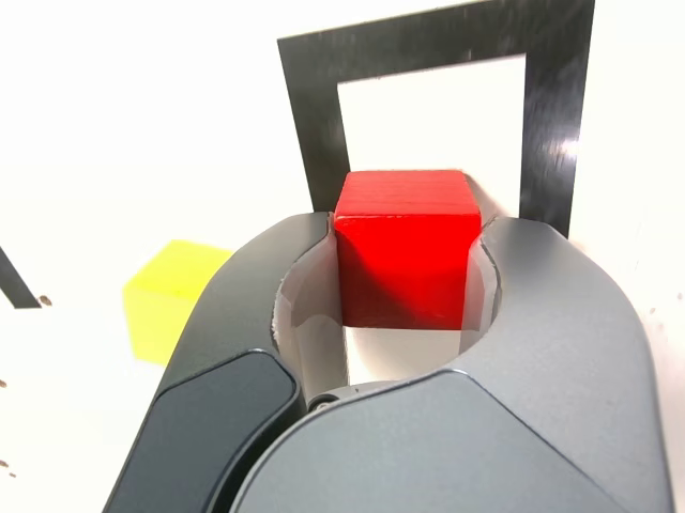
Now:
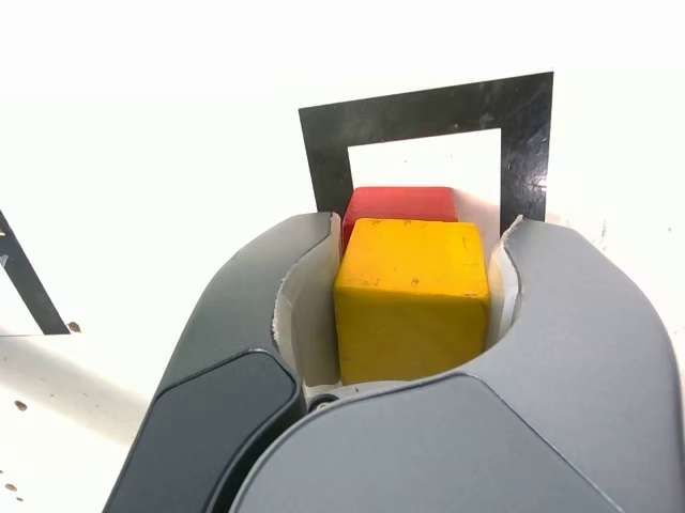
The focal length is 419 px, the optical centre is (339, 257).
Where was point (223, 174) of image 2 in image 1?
[192, 123]
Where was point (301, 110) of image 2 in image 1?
[280, 41]
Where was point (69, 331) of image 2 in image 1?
[40, 305]
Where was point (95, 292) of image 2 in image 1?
[64, 262]
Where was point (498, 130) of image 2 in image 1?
[522, 58]
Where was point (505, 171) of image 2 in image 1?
[529, 113]
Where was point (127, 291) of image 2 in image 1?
[98, 261]
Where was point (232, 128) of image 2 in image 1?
[200, 65]
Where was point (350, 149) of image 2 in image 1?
[340, 87]
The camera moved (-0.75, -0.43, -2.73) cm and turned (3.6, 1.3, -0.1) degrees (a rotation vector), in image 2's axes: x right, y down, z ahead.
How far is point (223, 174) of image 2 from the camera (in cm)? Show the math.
Match in image 1: (192, 123)
Lens distortion: small
Without the rotation = (192, 123) rotated by (-3.6, -1.3, 0.1) degrees = (184, 150)
Parallax in x = 184 − 223 = -39 px
Pixels from centre = 184 − 339 = -155 px
Depth = (focal length × move right − pixels from centre × move ahead) / parallax = (419 × (-0.75) − (-155) × (-2.73)) / (-39) = (-314.25 − 423.15) / (-39) = -737.4 / (-39) = 18.9 cm
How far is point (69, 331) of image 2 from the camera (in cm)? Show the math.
Match in image 1: (40, 305)
Lens distortion: small
Without the rotation = (40, 305) rotated by (-3.6, -1.3, 0.1) degrees = (22, 332)
Parallax in x = 22 − 69 = -47 px
Pixels from centre = 22 − 339 = -317 px
Depth = (focal length × move right − pixels from centre × move ahead) / parallax = (419 × (-0.75) − (-317) × (-2.73)) / (-47) = (-314.25 − 865.41) / (-47) = -1179.66 / (-47) = 25.1 cm
